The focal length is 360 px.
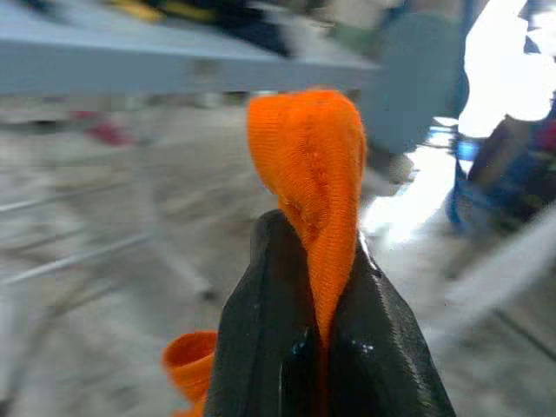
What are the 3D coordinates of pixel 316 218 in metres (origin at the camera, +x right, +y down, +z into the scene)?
(0.007, 0.002, 0.065)

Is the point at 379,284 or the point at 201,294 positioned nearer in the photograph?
the point at 379,284

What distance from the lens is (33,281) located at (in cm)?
85.7

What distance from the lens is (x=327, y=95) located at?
0.065m

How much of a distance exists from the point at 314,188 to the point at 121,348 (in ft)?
3.002

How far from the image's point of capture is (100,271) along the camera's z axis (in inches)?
36.53

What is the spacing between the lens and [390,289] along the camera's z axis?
6.3cm

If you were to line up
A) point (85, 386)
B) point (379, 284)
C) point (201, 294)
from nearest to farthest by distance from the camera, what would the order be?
point (379, 284) → point (85, 386) → point (201, 294)

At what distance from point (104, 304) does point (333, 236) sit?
955 millimetres

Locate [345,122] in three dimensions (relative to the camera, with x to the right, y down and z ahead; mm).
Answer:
(12, -15, 62)

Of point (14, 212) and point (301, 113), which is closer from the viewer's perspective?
point (301, 113)

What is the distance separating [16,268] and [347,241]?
1044 millimetres

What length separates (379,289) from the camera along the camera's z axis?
6.1 cm

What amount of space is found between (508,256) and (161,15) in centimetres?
94.0

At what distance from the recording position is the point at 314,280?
0.063m

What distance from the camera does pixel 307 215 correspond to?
0.065 metres

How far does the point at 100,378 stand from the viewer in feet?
2.584

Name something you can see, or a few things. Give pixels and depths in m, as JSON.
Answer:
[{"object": "orange cloth", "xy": [314, 174], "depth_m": 0.063}]
